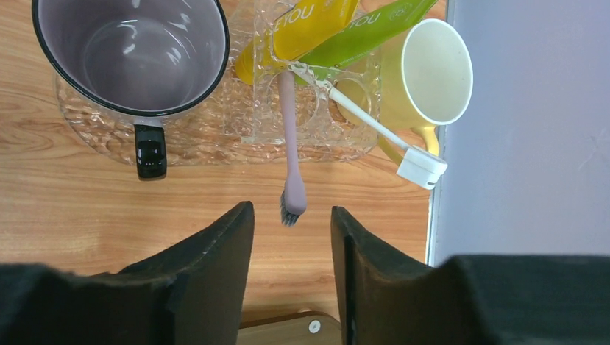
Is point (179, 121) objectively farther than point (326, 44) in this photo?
Yes

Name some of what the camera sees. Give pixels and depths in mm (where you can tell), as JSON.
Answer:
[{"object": "pinkish toothbrush", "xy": [291, 144]}, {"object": "pale yellow mug", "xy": [429, 70], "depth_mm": 280}, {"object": "white toothbrush", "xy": [377, 129], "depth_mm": 226}, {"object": "grey mug", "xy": [127, 48], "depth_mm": 229}, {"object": "clear glass tray", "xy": [90, 133]}, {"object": "green tube", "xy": [377, 26], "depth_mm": 187}]

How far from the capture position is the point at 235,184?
0.900ft

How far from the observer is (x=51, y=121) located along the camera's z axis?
21.3 centimetres

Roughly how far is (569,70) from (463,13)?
0.585 ft

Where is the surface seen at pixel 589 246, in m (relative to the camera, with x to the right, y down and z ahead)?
(0.285, 0.074, 0.314)

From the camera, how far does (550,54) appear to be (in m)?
0.360

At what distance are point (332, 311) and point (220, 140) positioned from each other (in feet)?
0.672

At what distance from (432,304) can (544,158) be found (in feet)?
1.319

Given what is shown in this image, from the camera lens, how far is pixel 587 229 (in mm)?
317

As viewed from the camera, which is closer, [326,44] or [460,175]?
[326,44]

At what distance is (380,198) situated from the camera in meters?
0.353

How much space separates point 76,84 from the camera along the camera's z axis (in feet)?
0.477

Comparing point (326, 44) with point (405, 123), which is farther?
point (405, 123)

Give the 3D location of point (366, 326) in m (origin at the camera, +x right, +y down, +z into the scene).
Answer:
(0.015, 0.037, 0.076)

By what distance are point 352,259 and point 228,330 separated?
2.00 inches

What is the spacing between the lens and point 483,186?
0.415 meters

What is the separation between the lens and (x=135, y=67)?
23.3cm
